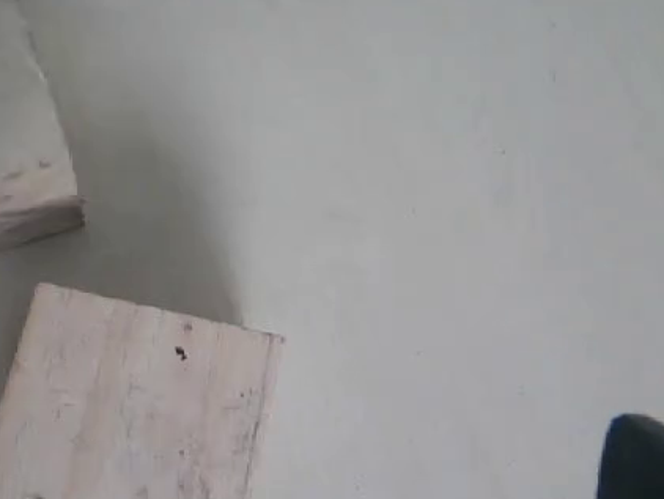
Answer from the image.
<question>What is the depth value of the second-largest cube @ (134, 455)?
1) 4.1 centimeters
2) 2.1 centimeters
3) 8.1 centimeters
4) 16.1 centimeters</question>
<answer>4</answer>
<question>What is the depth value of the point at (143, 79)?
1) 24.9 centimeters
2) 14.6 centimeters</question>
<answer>1</answer>
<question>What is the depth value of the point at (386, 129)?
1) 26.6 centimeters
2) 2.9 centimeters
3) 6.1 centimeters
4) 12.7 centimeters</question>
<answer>1</answer>
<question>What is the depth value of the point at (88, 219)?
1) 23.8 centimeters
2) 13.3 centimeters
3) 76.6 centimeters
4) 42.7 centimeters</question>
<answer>1</answer>
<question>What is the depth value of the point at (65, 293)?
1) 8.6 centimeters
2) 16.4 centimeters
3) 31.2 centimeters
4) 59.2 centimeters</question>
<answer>2</answer>
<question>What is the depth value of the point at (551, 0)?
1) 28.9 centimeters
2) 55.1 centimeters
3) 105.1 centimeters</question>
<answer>1</answer>
